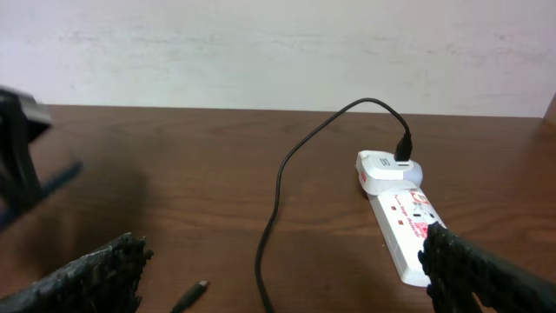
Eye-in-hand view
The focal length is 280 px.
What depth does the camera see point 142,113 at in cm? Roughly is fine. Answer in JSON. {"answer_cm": 60}
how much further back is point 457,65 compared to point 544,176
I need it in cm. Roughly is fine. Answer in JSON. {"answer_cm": 14}
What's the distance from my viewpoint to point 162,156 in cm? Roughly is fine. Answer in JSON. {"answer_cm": 45}
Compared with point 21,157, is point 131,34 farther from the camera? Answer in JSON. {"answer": true}
